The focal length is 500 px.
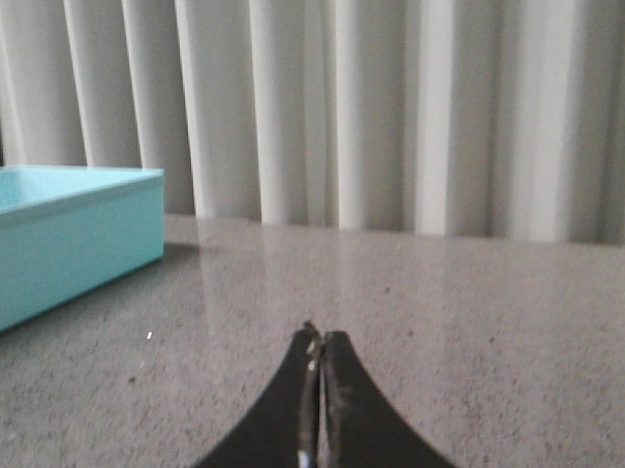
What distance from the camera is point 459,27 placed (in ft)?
1.90

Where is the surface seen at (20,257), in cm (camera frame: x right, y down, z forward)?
(-24.1, 1.9, 42.5)

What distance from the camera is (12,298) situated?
1.395 ft

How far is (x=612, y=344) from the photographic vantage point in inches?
14.79

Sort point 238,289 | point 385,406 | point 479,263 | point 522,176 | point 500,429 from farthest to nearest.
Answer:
point 522,176 → point 479,263 → point 238,289 → point 500,429 → point 385,406

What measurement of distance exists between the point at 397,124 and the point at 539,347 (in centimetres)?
37.6

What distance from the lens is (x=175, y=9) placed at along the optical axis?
0.72m

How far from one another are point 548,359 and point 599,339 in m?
0.06

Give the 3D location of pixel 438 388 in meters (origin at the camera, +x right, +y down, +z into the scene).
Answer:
(0.081, 0.099, 0.326)

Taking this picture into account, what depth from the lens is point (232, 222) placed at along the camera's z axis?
76.7 cm

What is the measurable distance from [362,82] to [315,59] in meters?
0.09

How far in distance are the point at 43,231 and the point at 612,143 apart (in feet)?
2.01

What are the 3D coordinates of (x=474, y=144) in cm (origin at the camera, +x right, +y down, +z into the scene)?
(20.2, -11.2, 62.7)

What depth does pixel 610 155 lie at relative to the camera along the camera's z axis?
1.963ft

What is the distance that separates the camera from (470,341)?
386mm

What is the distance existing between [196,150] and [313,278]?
1.083ft

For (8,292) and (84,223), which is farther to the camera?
(84,223)

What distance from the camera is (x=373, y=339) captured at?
393mm

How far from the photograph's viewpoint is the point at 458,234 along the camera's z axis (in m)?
0.66

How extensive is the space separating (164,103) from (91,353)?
0.46m

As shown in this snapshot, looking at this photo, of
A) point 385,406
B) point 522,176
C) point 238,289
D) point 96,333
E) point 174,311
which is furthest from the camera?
point 522,176

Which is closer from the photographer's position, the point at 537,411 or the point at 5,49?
the point at 537,411

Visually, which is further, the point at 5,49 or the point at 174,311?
the point at 5,49
